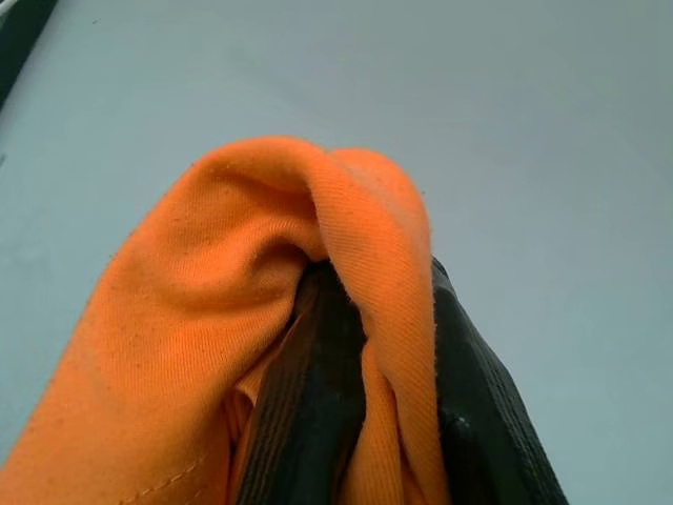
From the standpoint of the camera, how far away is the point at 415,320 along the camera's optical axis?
59 mm

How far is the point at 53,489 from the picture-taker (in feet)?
0.23

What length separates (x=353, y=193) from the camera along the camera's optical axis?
6.4 cm

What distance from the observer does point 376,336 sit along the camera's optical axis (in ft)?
0.20

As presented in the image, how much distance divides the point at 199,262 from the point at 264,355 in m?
0.02

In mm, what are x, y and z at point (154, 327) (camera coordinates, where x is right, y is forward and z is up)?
(-33, 78, -15)

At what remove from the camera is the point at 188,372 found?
2.88 inches

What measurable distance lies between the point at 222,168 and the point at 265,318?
0.094ft

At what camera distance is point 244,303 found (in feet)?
0.26

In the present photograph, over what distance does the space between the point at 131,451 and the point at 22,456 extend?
0.89 inches

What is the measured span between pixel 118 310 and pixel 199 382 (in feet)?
0.07

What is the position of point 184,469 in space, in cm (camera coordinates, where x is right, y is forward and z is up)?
(-2.5, 6.9, -3.6)

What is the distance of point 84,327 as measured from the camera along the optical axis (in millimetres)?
78

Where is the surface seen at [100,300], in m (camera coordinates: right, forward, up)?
(-0.044, 0.078, -0.010)

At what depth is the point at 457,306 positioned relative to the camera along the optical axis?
6.8 cm

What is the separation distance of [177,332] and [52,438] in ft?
0.09

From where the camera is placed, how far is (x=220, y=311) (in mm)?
79
